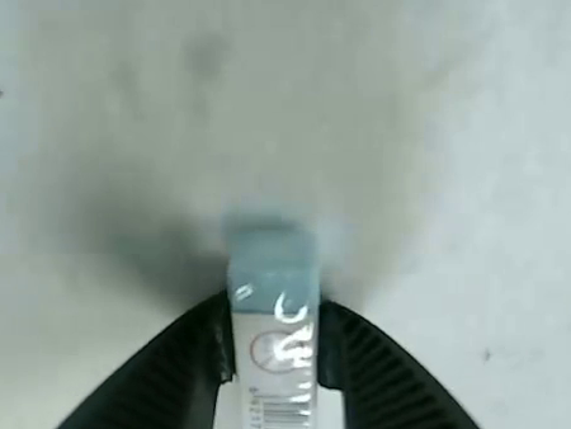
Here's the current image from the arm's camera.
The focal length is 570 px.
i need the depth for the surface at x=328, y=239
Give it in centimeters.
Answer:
13.7 cm
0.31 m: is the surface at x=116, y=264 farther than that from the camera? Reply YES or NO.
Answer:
NO
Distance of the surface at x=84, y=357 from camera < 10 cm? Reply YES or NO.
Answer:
NO
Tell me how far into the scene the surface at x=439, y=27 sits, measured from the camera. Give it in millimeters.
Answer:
120 mm
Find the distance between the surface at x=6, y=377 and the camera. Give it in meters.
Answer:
0.144 m
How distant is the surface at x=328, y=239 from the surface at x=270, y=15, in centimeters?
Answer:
5.2 cm
